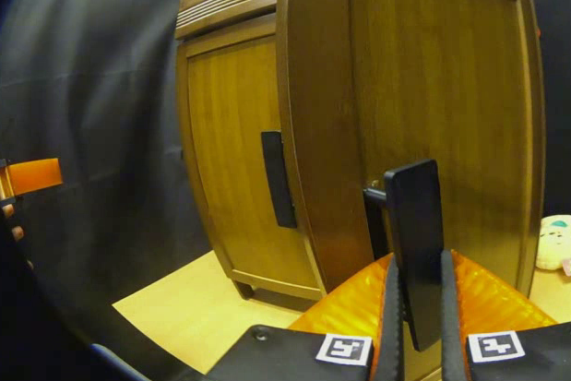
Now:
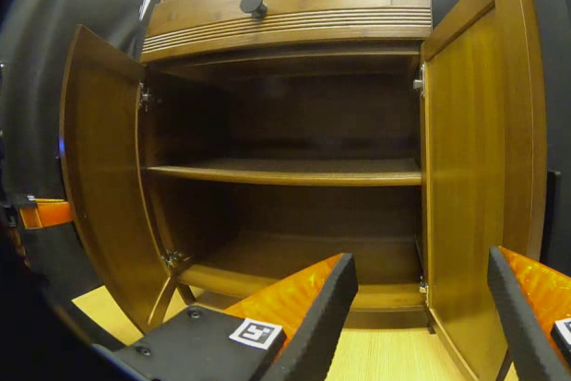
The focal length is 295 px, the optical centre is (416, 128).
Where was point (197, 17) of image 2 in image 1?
out of view
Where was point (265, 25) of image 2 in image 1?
out of view
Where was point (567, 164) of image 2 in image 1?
out of view
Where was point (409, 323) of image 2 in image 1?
hidden
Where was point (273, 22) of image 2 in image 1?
out of view
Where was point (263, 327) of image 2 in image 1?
on the gripper
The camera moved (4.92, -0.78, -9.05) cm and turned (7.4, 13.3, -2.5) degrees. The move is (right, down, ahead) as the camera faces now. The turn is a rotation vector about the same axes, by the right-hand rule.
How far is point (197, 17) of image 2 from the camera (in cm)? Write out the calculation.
Same point in image 1: out of view, so can't triangulate
Estimated depth ≈ 38.5 cm
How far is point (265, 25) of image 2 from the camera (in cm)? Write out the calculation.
Same point in image 1: out of view, so can't triangulate
Estimated depth ≈ 39.7 cm
